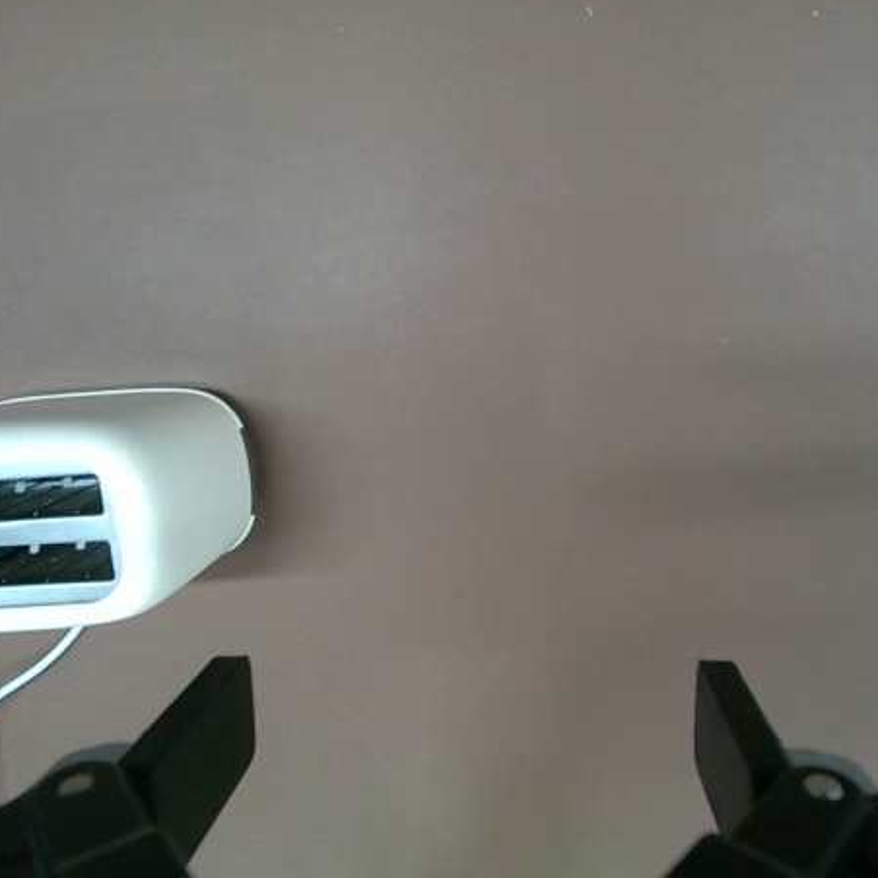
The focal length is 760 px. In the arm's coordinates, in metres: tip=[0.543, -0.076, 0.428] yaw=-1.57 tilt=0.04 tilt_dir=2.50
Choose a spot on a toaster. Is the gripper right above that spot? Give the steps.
Toaster: at (57, 509)
Going straight down, the gripper lands at: (521, 432)
Offset right in the picture ~ -0.289 m
Offset up in the picture ~ -0.025 m
Picture right, in the arm's axes = (cos(yaw), sin(yaw)) = (cos(-1.57), sin(-1.57)) = (0.001, -1.000)
Picture up, in the arm's axes = (-sin(yaw), cos(yaw)) = (1.000, 0.001)
Move = offset right * picture right + offset up * picture up = -0.289 * (0.001, -1.000) + (-0.025) * (1.000, 0.001) = (-0.025, 0.289) m
Goal = tip + move = (0.543, -0.076) + (-0.025, 0.289) = (0.518, 0.213) m
Length of the move = sqrt((-0.025)**2 + 0.289**2) = 0.290 m
Lined up (within 0.02 m)? 0.290 >= 0.02, so no
